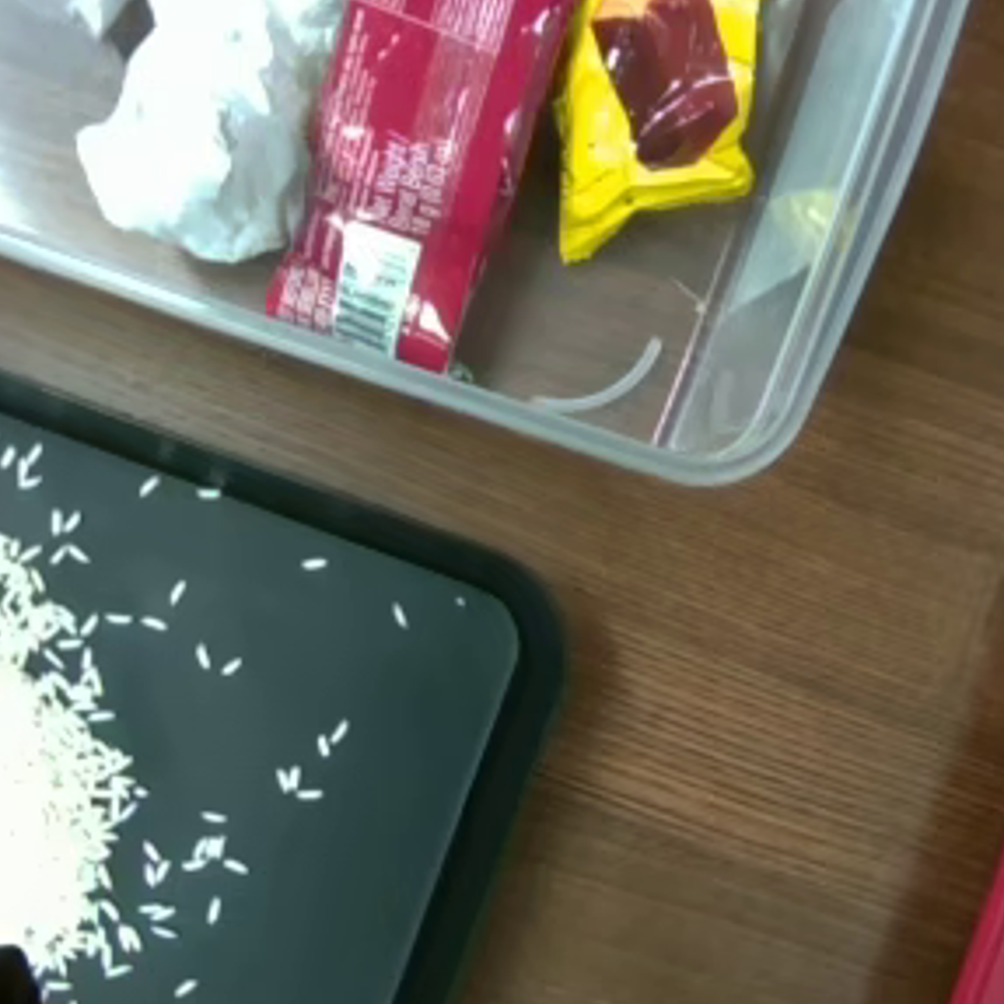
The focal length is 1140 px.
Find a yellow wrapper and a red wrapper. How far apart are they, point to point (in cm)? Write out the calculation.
Yellow wrapper: pixel (659, 78), depth: about 26.0 cm
Red wrapper: pixel (449, 36), depth: about 24.8 cm
Difference across the image: about 4.7 cm
Depth difference = 26.0 - 24.8 = 1.2 cm
Straight-line distance = sqrt(difference across the image^2 + depth difference^2) = sqrt(4.7^2 + 1.2^2) = 4.9 cm
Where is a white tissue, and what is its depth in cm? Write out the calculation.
Location: (194, 159)
Edges: (124, 86), (305, 123)
Size in the image = sqrt((305 - 124)^2 + (123 - 86)^2) = 185 px
Actual size: about 3.9 cm
Distance from the camera = focal length * actual size / size in the image = 1140 * 3.9 / 185 = 24.0 cm
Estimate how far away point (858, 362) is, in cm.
31.1
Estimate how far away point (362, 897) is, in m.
0.296
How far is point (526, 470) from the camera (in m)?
0.301
